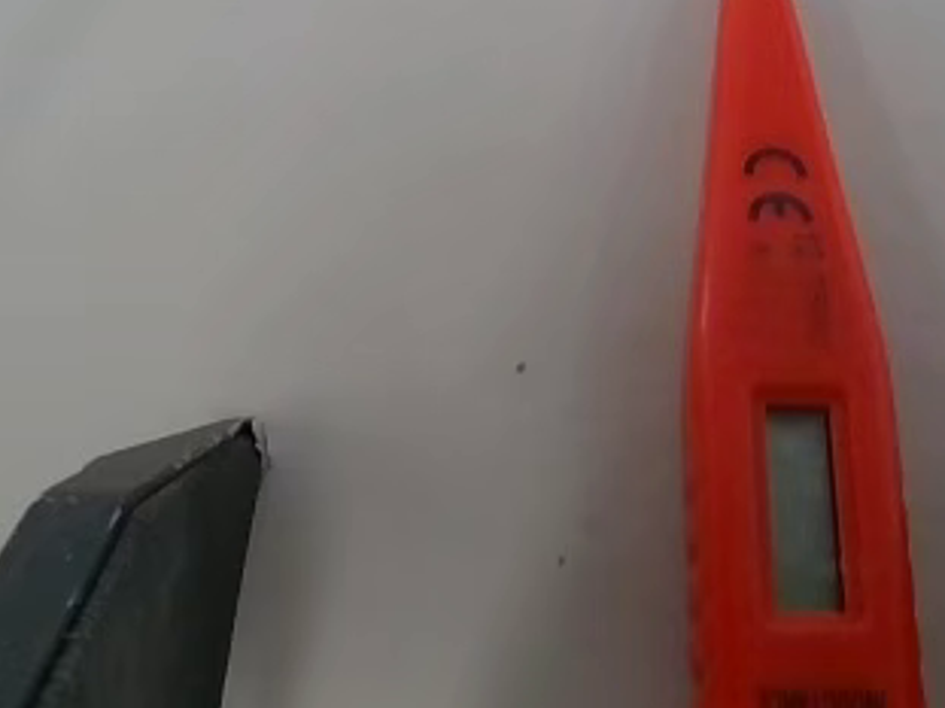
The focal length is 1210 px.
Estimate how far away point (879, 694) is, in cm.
8.4
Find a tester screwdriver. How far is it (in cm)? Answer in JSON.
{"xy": [791, 493], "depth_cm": 9.0}
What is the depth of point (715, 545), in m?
0.089
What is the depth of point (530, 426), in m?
0.104
